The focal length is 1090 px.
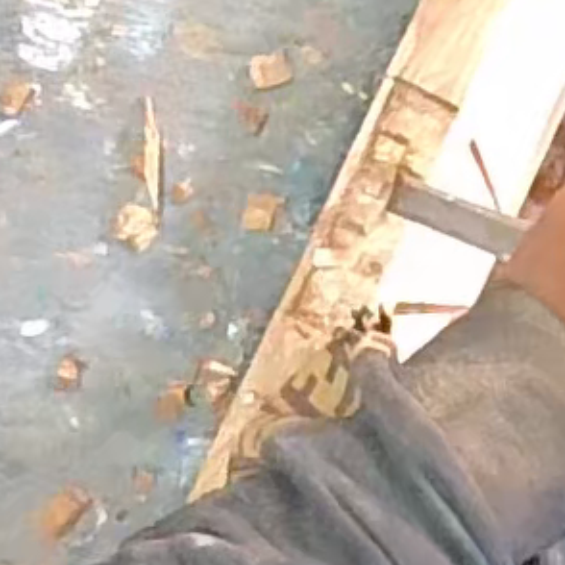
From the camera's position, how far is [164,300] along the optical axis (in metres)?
0.48

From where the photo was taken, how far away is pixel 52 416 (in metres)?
0.49

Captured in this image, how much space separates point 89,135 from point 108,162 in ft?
0.05

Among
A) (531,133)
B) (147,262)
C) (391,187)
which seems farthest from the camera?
(531,133)

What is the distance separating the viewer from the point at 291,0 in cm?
47.0

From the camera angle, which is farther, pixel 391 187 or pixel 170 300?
pixel 170 300

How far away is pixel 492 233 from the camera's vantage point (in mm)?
401

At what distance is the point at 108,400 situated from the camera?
1.594ft

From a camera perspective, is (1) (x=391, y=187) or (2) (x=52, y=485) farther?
(2) (x=52, y=485)

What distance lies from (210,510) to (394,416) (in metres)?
0.06

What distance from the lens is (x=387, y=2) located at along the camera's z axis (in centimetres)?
46.7

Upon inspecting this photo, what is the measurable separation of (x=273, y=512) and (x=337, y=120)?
0.21 metres

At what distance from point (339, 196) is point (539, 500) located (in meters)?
0.17

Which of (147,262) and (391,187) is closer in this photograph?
(391,187)

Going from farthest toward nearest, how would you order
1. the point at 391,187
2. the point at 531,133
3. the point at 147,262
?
the point at 531,133, the point at 147,262, the point at 391,187

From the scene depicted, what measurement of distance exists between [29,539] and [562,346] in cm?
27.1

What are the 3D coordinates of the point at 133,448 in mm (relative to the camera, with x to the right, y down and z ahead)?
(-65, 72, 486)

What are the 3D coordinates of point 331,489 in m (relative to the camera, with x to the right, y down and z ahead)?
(0.013, 0.056, 0.306)

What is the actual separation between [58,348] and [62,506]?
0.07 meters

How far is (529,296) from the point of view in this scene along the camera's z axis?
33.8 cm

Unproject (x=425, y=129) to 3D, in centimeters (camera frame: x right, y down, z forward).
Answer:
(5.7, -6.1, 43.2)

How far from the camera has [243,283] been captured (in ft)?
1.57

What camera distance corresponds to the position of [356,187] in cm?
44.0
